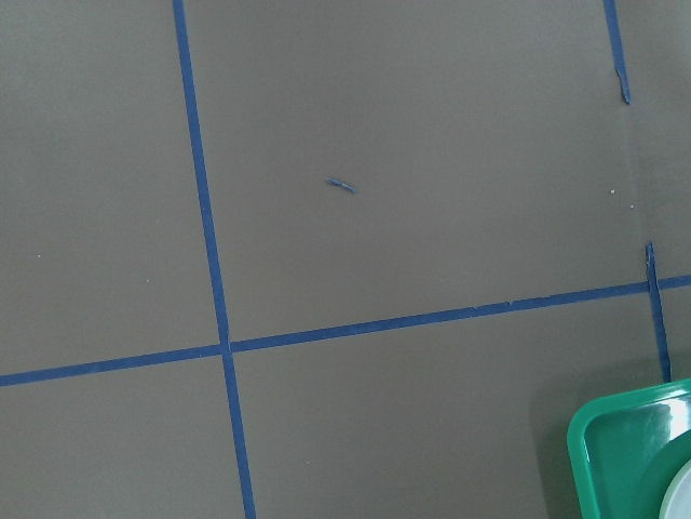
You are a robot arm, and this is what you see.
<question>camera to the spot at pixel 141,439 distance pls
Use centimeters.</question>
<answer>Somewhere near 47.2 centimeters.</answer>
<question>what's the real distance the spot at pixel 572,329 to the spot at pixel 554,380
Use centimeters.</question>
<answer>My estimate is 5.1 centimeters.</answer>
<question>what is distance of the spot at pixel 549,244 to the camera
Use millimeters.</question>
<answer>It's 475 millimeters away.</answer>
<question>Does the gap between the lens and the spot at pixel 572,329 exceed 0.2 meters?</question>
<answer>Yes</answer>
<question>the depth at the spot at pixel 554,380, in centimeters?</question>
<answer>47.3 centimeters or so.</answer>
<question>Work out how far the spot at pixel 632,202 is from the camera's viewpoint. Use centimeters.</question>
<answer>47.5 centimeters.</answer>
